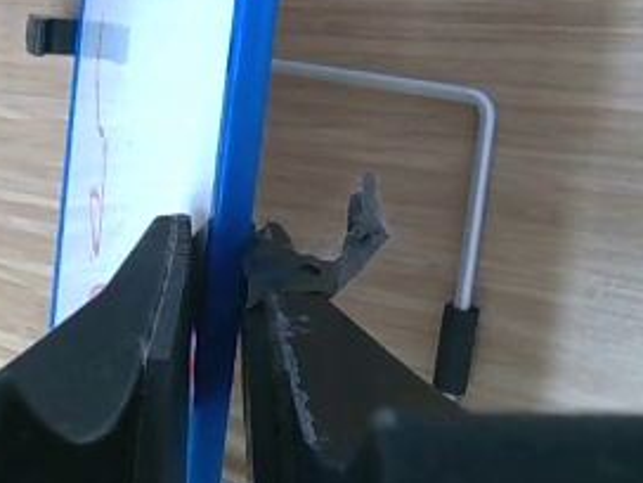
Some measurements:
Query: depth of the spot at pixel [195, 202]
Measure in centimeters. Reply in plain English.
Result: 14.4 cm.
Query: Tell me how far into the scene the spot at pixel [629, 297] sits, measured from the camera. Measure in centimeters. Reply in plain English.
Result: About 26.7 cm from the camera.
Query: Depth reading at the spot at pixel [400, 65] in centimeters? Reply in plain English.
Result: Approximately 28.6 cm.
